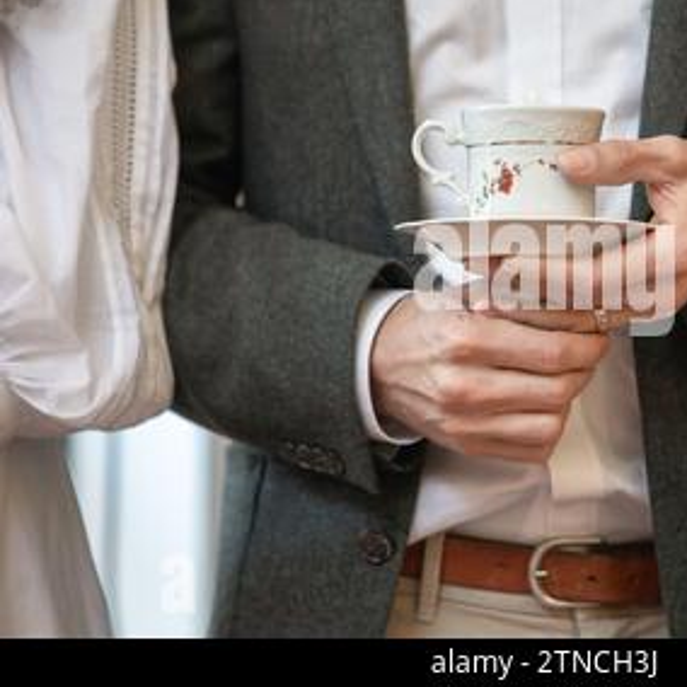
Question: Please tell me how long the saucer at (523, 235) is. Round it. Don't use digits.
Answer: Fourteen centimetres

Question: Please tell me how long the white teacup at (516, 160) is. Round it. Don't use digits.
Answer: Ten centimetres

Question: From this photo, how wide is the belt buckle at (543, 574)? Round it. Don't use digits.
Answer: Five centimetres

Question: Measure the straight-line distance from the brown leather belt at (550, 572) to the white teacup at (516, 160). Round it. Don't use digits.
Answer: Twenty-nine centimetres

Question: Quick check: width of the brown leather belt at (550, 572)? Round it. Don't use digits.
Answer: Four centimetres

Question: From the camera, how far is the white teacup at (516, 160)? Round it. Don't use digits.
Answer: One hundred fifty-six centimetres

